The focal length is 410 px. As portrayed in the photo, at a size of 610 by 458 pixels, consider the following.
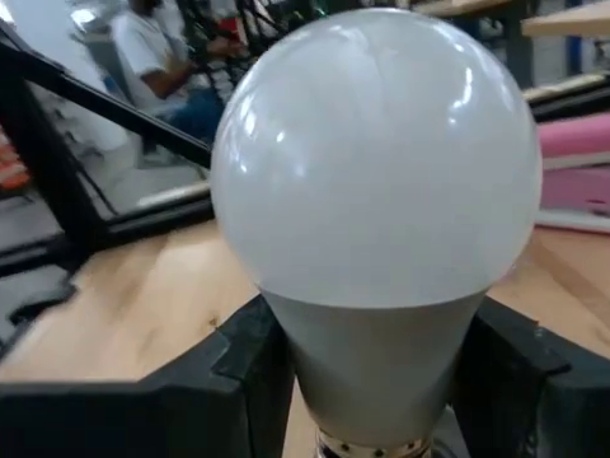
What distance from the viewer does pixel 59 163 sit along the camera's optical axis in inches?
16.90

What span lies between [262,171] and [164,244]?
1.335 ft

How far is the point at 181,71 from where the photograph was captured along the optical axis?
1836 mm

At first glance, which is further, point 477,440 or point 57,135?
point 57,135

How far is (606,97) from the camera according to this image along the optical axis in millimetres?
437

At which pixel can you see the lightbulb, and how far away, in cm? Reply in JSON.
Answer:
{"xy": [375, 191], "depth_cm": 5.7}

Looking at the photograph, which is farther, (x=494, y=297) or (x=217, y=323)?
(x=217, y=323)

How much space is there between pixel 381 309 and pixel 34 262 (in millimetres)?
518

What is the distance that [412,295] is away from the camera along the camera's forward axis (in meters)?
0.059

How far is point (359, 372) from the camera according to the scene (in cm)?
7.1

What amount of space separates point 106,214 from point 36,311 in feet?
0.468

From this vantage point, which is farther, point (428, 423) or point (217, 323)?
point (217, 323)

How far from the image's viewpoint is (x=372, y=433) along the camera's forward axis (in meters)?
0.080

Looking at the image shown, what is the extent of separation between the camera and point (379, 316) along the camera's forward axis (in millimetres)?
61

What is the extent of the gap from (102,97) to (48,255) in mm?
185

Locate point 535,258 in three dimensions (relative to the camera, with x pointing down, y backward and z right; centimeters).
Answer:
(1.9, -25.2, 14.5)

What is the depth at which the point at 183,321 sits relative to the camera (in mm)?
304

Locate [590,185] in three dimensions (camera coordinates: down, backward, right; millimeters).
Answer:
(-27, -242, 174)
